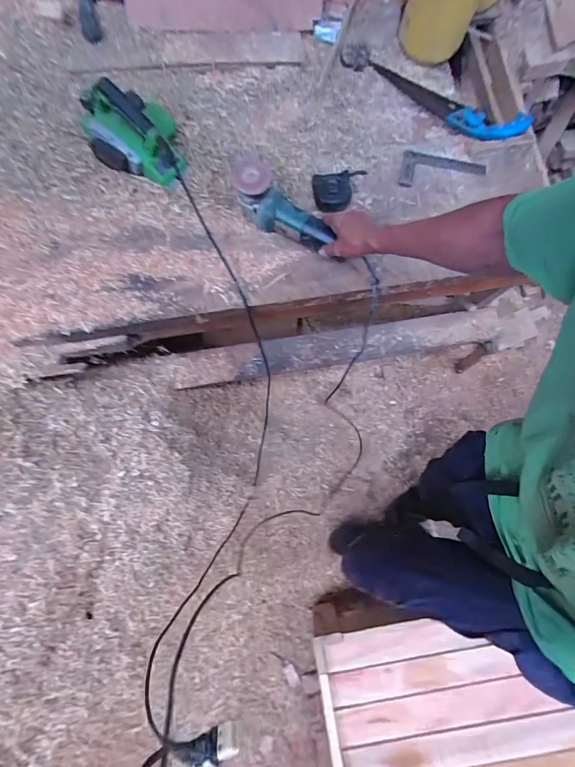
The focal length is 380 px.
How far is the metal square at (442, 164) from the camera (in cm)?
88.6
